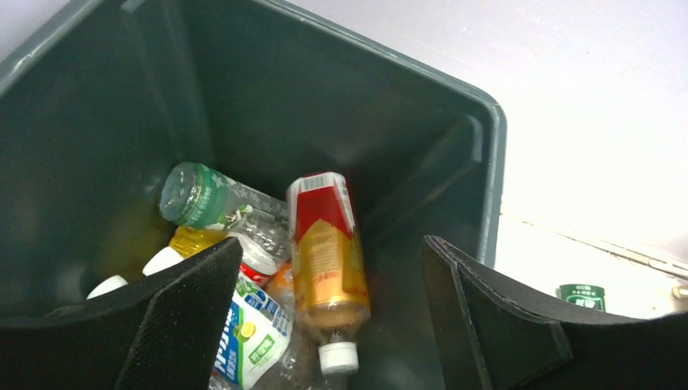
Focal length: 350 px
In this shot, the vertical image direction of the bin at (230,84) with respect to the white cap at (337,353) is up.
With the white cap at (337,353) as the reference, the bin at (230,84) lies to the left in the picture.
